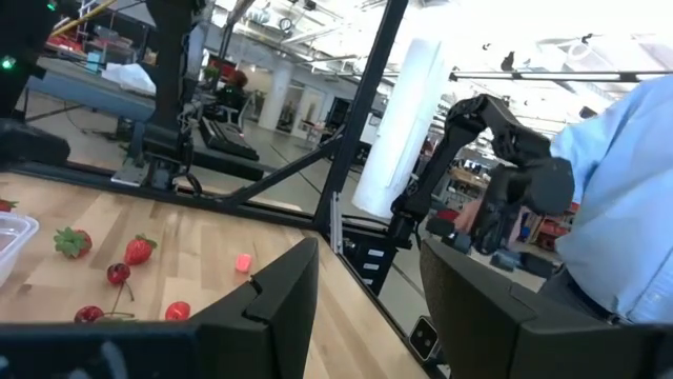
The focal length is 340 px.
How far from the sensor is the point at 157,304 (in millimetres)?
392

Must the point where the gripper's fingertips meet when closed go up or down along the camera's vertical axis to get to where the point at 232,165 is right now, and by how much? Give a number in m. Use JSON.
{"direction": "up", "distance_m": 0.097}

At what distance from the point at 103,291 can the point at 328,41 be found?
4617 millimetres

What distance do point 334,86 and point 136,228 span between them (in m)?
4.378

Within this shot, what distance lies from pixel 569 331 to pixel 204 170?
97.6cm

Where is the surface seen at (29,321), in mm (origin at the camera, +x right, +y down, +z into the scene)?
(-287, 119, 313)

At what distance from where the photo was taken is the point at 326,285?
0.589 meters

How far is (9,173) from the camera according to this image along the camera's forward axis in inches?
22.26

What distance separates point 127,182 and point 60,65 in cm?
62.3

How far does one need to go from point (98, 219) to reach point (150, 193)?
5.58 inches

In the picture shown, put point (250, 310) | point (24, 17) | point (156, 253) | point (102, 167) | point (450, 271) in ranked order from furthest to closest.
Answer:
point (102, 167) > point (156, 253) > point (24, 17) > point (450, 271) > point (250, 310)

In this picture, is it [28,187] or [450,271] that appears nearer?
[450,271]

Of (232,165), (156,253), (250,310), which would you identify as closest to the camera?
(250,310)

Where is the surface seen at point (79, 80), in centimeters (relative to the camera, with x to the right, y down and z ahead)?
(-70.3, -30.5, 91.0)

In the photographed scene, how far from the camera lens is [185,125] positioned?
0.634 metres

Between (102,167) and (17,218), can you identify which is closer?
(17,218)

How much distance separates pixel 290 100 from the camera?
14.532 feet

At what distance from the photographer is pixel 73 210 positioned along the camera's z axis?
1.723ft

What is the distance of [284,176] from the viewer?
758 mm

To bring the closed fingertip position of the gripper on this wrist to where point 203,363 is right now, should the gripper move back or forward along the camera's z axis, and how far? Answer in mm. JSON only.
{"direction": "back", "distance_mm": 74}

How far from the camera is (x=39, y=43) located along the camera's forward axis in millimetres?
268

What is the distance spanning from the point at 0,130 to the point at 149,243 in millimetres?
242

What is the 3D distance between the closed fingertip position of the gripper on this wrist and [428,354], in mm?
440

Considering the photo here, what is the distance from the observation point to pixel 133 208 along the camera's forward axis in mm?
598

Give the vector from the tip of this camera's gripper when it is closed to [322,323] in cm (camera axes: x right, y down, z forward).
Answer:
(-3.4, 16.4, 36.9)

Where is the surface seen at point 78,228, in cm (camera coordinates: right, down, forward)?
(-37.1, 5.1, 47.9)
